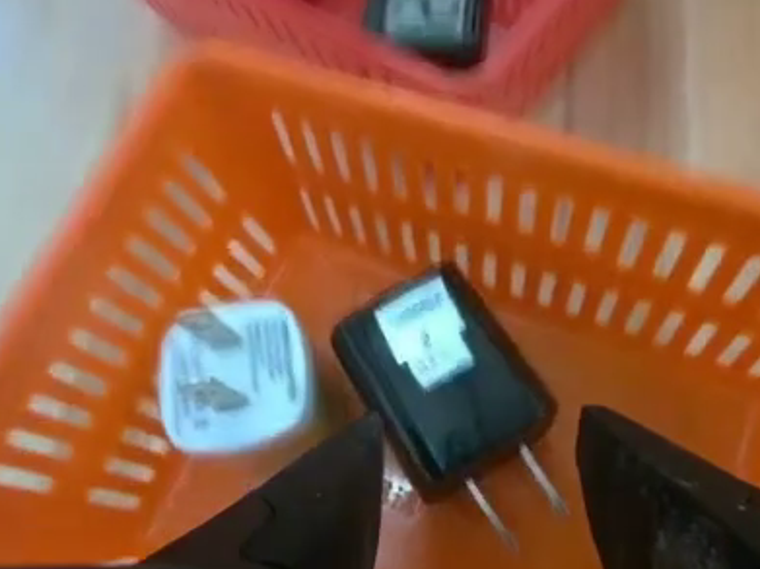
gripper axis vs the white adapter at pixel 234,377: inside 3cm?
no
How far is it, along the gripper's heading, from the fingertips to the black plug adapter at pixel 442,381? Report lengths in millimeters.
18mm
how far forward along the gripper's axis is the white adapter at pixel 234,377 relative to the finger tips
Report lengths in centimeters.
2.0cm
